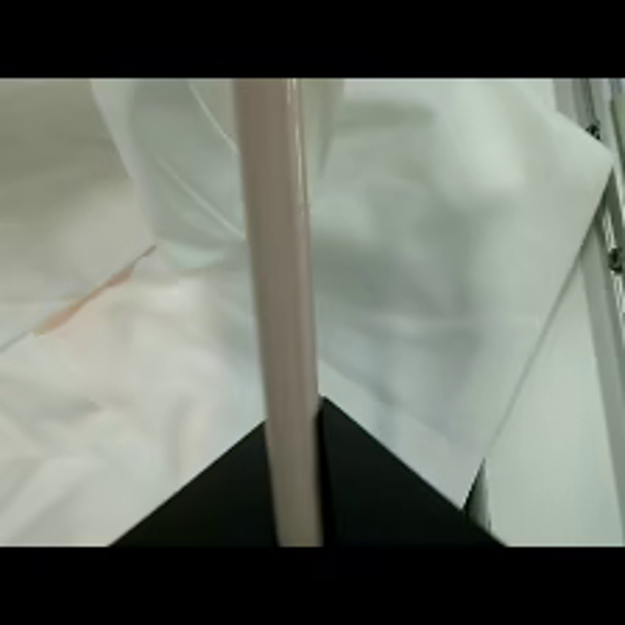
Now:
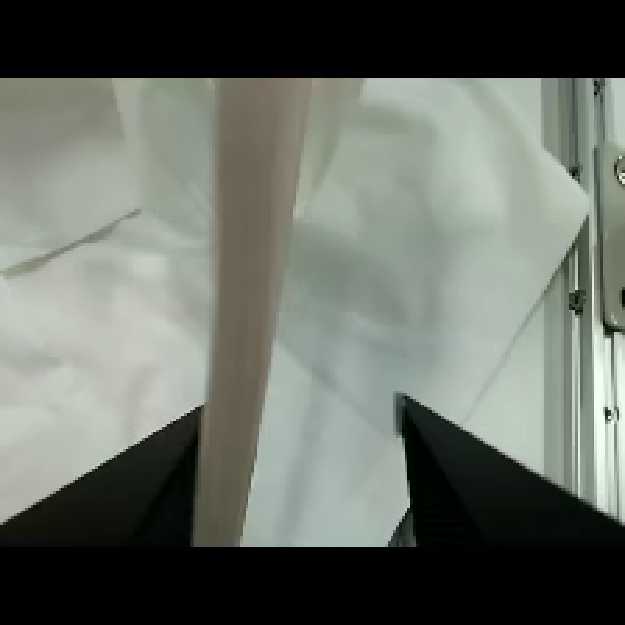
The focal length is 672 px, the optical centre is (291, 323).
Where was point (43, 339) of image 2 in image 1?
[80, 386]
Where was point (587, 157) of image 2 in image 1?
[604, 112]
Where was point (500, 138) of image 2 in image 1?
[507, 109]
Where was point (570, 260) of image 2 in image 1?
[603, 219]
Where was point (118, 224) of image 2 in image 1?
[137, 264]
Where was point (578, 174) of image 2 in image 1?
[598, 130]
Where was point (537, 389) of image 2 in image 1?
[587, 357]
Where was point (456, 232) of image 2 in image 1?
[475, 213]
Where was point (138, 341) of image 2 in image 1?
[171, 374]
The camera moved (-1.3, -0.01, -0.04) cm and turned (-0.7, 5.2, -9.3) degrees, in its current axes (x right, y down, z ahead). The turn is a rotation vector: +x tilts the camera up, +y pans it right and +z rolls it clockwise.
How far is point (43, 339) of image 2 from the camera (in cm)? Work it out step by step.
Match in image 1: (80, 386)
Lens distortion: small
With the camera's turn undone = (80, 386) rotated by (0.7, -5.2, 9.3) degrees = (4, 339)
Disparity in x = 4 - 43 = -39 px
Pixels from centre = 4 - 291 = -287 px
Depth = (focal length · move right - pixels from centre · move ahead) / disparity = (672 · (-1.3) - (-287) · (-0.04)) / (-39) = (-873.6 - 11.48) / (-39) = -885.08 / (-39) = 22.7 cm
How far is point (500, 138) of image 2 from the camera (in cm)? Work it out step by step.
Match in image 1: (507, 109)
Lens distortion: small
With the camera's turn undone = (507, 109) rotated by (0.7, -5.2, 9.3) degrees = (474, 138)
Disparity in x = 474 - 500 = -26 px
Pixels from centre = 474 - 291 = 183 px
Depth = (focal length · move right - pixels from centre · move ahead) / disparity = (672 · (-1.3) - 183 · (-0.04)) / (-26) = (-873.6 - (-7.32)) / (-26) = -866.28 / (-26) = 33.3 cm
